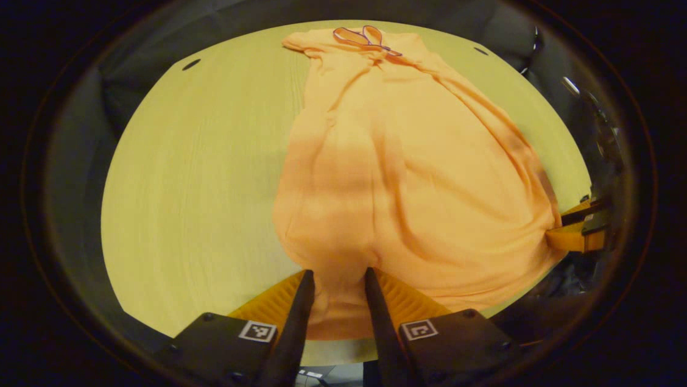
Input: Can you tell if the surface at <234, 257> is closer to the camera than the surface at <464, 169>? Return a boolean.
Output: True
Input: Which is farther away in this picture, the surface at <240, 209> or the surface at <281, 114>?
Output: The surface at <281, 114>
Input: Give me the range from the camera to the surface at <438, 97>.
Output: 20.2 cm
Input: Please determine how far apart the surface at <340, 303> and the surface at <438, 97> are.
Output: 27.9 cm
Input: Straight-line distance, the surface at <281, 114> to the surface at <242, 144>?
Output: 5.5 cm
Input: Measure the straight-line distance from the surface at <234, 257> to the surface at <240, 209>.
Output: 5.0 cm
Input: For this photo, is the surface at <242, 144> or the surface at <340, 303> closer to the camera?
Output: The surface at <340, 303>
